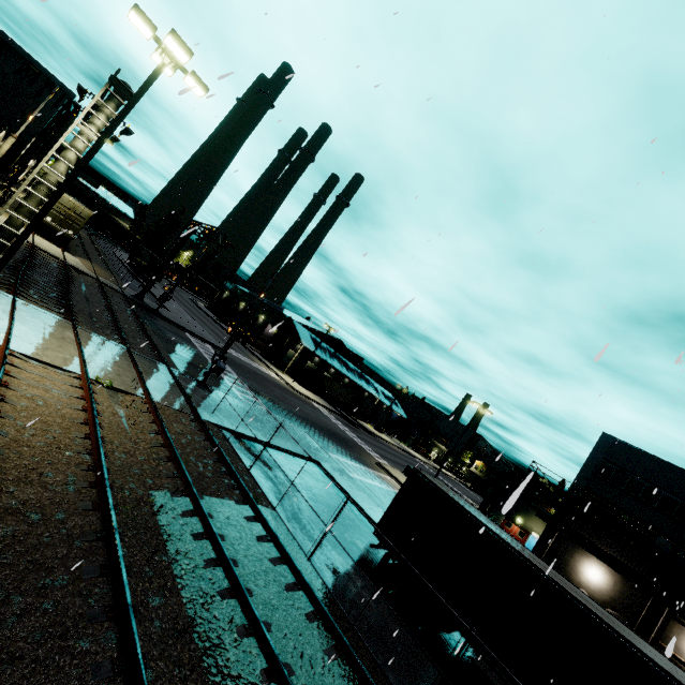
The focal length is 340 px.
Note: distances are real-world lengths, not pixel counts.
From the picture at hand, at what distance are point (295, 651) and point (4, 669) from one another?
179 inches

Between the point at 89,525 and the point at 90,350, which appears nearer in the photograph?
the point at 89,525

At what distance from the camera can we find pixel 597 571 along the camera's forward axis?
1160 inches

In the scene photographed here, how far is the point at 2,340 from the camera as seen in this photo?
10.1m

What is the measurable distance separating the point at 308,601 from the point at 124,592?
441 centimetres

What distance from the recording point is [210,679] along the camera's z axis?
5168 millimetres

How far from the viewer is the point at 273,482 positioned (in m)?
13.6

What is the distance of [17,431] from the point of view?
23.5 ft

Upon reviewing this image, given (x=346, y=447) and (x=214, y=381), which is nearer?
(x=214, y=381)

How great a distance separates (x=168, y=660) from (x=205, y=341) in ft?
106

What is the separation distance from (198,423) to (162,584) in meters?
8.13

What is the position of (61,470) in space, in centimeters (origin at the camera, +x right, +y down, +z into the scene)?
(-568, 259, 694)

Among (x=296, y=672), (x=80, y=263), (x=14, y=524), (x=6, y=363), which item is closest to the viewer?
(x=14, y=524)

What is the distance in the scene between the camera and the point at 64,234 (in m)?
30.2

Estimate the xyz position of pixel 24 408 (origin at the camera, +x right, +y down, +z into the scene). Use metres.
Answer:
(-7.39, 1.56, 7.97)

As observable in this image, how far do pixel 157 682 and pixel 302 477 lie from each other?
12.8 metres

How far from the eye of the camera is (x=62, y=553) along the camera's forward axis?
212 inches

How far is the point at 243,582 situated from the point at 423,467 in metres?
59.5

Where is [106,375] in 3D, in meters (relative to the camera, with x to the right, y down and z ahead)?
(-8.49, 1.22, 12.35)

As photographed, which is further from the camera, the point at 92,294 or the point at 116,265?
the point at 116,265

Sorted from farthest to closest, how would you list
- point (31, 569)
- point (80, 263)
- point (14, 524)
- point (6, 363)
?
1. point (80, 263)
2. point (6, 363)
3. point (14, 524)
4. point (31, 569)

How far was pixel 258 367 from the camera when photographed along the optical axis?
144ft

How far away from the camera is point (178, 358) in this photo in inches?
874
